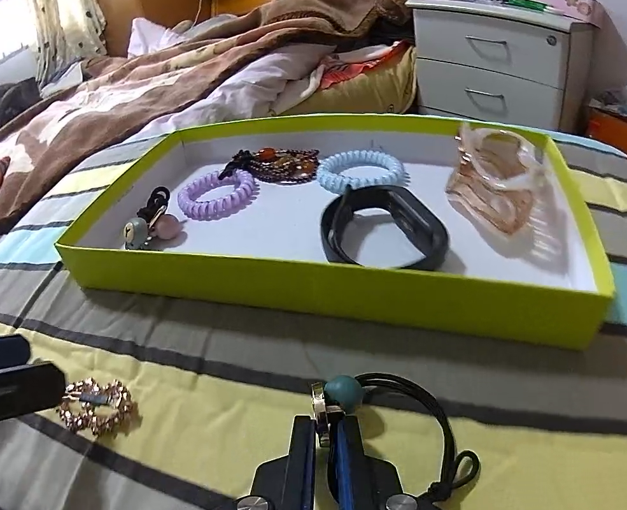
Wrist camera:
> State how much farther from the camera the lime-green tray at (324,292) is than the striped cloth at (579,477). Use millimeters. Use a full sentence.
The extra depth of the lime-green tray at (324,292) over the striped cloth at (579,477) is 57mm.
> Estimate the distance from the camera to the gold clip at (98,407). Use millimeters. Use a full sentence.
Measured from the camera, the gold clip at (98,407) is 144mm away.
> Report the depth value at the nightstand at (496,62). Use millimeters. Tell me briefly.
The nightstand at (496,62) appears at a camera distance of 767mm.
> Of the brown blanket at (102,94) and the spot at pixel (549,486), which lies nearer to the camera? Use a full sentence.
Of the brown blanket at (102,94) and the spot at pixel (549,486), the shallower in depth is the spot at pixel (549,486).
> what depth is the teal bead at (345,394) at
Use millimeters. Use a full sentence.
The picture puts the teal bead at (345,394) at a depth of 121mm.
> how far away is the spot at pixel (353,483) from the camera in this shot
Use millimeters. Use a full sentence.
Relative to the camera, the spot at pixel (353,483) sits at a depth of 75mm.
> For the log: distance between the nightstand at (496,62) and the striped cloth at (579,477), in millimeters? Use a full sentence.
The nightstand at (496,62) and the striped cloth at (579,477) are 919mm apart.
